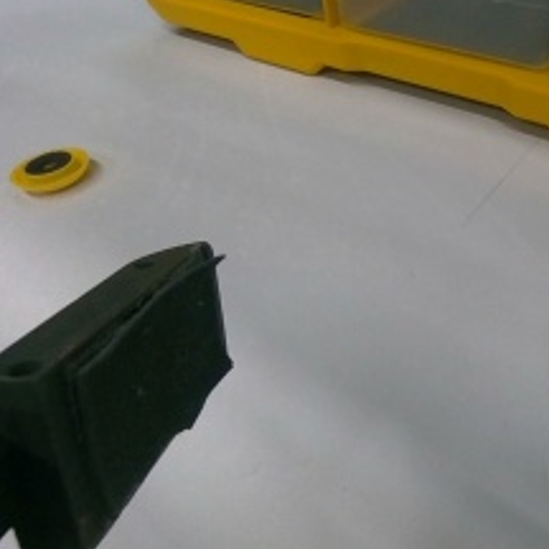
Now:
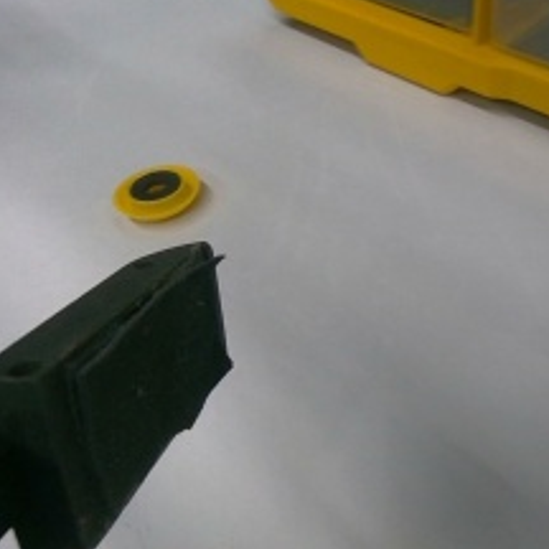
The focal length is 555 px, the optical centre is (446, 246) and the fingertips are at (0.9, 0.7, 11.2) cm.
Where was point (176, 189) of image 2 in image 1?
[66, 164]
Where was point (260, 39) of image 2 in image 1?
[151, 47]
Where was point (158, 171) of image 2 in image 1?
[52, 152]
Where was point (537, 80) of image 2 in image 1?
[380, 49]
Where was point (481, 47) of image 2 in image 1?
[335, 28]
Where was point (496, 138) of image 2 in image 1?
[356, 103]
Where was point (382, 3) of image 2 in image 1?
[253, 4]
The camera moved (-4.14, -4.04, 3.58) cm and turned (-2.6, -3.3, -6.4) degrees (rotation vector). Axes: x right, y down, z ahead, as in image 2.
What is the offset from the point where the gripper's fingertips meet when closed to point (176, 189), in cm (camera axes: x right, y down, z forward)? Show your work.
Same point in image 1: (66, 164)
Lens distortion: small
Without the rotation = (66, 164) rotated by (2.6, 3.3, 6.4) degrees = (120, 102)
Shift in y = 102 - 189 = -87 px
Pixels from centre = 102 - 246 = -144 px
Depth = (focal length * move down - pixels from centre * move ahead) / shift = (555 * (-4.04) - (-144) * 3.58) / (-87) = (-2242.2 - (-515.52)) / (-87) = -1726.68 / (-87) = 19.8 cm
Right of the camera = (x - centre x) * depth / focal length = (176 - 446) * 19.8 / 555 = -9.6 cm
Down from the camera = (y - centre y) * depth / focal length = (189 - 246) * 19.8 / 555 = -2.0 cm
From the fingertips = (right, down, depth) - fingertips = (-9.6, -2.0, 19.8) - (0.9, 0.7, 11.2) = (-10.5, -2.7, 8.6) cm
Between the fingers? no
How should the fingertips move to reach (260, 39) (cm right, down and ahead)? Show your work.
Same point in image 1: (151, 47)
Lens distortion: small
Without the rotation = (151, 47) rotated by (2.6, 3.3, 6.4) degrees = (211, -6)
Shift in x = 211 - 260 = -49 px
Pixels from centre = 211 - 446 = -235 px
Depth = (focal length * move right - pixels from centre * move ahead) / shift = (555 * (-4.14) - (-235) * 3.58) / (-49) = (-2297.7 - (-841.3)) / (-49) = -1456.4 / (-49) = 29.7 cm
Right of the camera = (x - centre x) * depth / focal length = (260 - 446) * 29.7 / 555 = -10.0 cm
Down from the camera = (y - centre y) * depth / focal length = (39 - 246) * 29.7 / 555 = -11.1 cm
From the fingertips = (right, down, depth) - fingertips = (-10.0, -11.1, 29.7) - (0.9, 0.7, 11.2) = (-10.9, -11.8, 18.5) cm
Between the fingers? no
